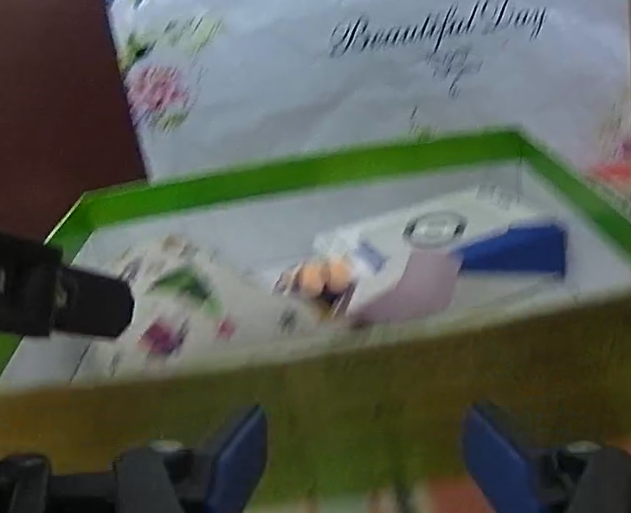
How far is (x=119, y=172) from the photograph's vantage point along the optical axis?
484 millimetres

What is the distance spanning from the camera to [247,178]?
388mm

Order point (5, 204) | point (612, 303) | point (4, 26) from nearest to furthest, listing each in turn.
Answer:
point (612, 303)
point (4, 26)
point (5, 204)

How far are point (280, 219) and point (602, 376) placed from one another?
0.23 meters

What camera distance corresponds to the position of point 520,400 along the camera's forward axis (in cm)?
21.2

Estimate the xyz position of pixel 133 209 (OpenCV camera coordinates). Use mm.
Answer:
(-114, -29, 391)

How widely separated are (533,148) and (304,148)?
19.2 centimetres

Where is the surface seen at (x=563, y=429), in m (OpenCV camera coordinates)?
(0.091, 0.064, 0.219)

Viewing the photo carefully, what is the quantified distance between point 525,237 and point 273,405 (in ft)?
0.59

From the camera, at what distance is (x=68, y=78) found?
454mm

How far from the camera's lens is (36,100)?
460mm

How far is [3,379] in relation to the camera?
0.25 m

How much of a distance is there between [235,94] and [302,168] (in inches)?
4.68

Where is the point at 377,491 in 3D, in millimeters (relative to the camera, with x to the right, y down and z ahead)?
(22, 87, 226)

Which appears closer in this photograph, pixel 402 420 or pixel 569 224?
pixel 402 420

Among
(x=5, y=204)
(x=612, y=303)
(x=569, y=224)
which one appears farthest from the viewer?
(x=5, y=204)

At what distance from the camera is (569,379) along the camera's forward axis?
20.8cm

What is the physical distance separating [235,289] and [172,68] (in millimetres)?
254

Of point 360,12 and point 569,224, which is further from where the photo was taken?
point 360,12

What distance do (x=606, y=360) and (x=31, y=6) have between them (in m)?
0.46

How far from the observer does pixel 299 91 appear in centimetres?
47.3

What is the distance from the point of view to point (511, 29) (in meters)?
0.47

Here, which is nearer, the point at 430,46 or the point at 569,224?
the point at 569,224
